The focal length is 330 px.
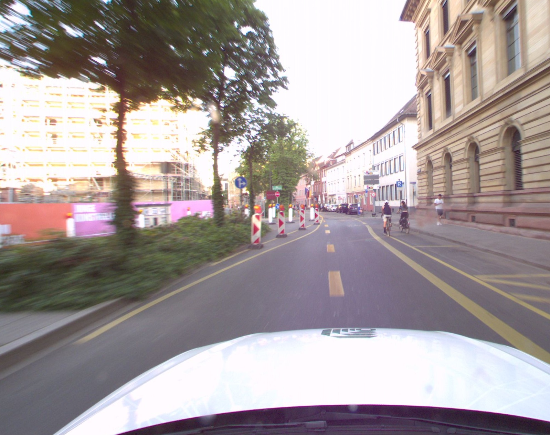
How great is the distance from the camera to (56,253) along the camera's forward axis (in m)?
6.14

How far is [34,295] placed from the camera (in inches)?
219

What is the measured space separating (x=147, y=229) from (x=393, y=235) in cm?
1695

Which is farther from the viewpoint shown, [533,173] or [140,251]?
[533,173]

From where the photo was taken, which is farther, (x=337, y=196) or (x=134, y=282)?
(x=337, y=196)

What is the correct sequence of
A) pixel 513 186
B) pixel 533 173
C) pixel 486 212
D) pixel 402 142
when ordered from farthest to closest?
pixel 402 142 > pixel 486 212 > pixel 513 186 > pixel 533 173

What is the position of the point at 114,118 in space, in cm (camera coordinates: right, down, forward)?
(-315, -202, 760)

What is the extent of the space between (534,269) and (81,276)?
28.4 ft

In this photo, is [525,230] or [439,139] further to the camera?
[439,139]

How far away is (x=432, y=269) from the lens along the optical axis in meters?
7.12

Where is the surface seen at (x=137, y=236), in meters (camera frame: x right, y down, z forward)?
(-2.61, 0.36, 7.44)

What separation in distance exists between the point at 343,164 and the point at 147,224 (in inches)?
2022

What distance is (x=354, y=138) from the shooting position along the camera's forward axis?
207 feet

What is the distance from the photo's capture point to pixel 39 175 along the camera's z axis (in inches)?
2081

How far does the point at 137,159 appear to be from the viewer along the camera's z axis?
175ft

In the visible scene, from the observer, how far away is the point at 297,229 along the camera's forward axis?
2006 centimetres

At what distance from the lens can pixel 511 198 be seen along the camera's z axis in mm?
12123

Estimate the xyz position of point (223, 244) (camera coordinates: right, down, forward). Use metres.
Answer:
(-1.45, 0.80, 10.99)

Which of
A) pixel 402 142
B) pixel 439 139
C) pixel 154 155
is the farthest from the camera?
pixel 154 155

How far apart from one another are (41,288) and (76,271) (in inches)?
18.2

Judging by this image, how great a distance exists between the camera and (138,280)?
6.37 meters

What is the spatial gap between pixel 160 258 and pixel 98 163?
5109cm

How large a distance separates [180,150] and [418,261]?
168ft
